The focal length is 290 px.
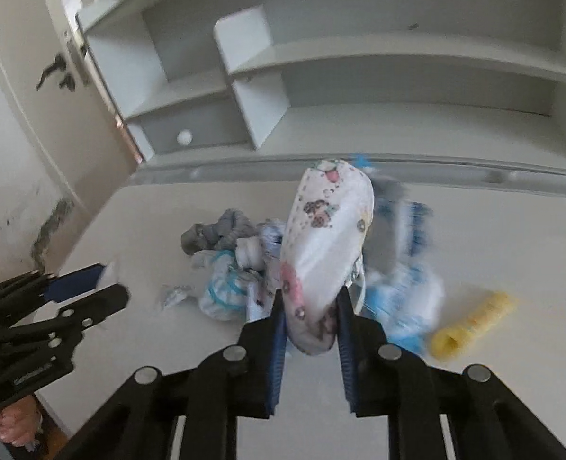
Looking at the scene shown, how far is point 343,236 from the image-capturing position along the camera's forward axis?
11.2 cm

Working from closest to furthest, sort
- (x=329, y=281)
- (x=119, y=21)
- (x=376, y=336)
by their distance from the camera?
(x=376, y=336) < (x=329, y=281) < (x=119, y=21)

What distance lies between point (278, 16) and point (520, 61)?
35.1cm

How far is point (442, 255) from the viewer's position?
21.8 cm

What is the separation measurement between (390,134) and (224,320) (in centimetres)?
30.5

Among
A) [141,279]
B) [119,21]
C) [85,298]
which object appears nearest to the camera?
[85,298]

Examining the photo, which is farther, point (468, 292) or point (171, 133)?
point (171, 133)

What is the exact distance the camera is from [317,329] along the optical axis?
107 mm

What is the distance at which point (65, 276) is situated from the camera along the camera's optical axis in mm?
175

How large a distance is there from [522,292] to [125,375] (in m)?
0.360

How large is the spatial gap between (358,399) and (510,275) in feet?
0.664

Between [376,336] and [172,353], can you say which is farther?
[172,353]

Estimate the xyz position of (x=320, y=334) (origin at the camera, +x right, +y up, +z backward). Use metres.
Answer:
(0.014, -0.041, -0.108)

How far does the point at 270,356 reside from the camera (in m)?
0.082

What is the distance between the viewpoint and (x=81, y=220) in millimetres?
1273

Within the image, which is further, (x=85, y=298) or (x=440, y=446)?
(x=85, y=298)

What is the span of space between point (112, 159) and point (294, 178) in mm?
635

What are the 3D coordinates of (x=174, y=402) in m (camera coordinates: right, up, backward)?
(-0.031, -0.047, -0.065)

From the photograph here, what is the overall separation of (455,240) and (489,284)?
5.2 centimetres

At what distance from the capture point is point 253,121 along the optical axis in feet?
1.283

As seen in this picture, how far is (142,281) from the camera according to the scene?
0.993 feet

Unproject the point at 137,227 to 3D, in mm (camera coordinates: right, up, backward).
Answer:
(-207, 3, -377)

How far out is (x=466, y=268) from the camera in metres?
0.202
